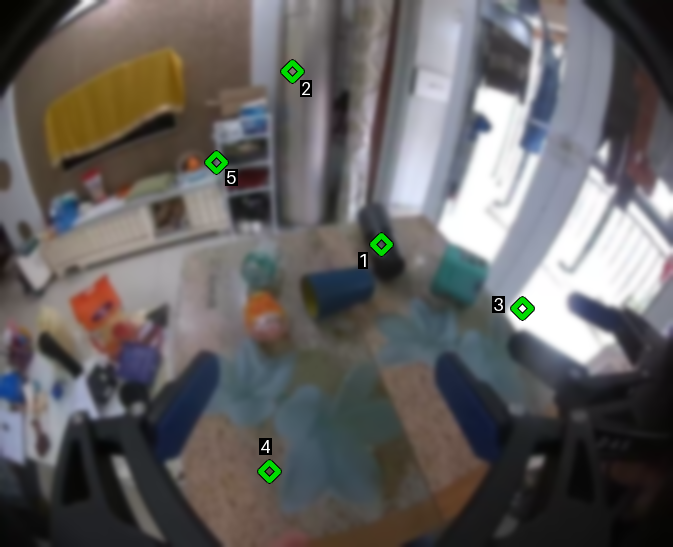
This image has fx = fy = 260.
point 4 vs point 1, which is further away Point 1
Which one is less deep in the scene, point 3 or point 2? Point 2
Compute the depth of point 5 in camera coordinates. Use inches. Roughly 63.7 inches
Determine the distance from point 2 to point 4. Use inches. Roughly 64.6 inches
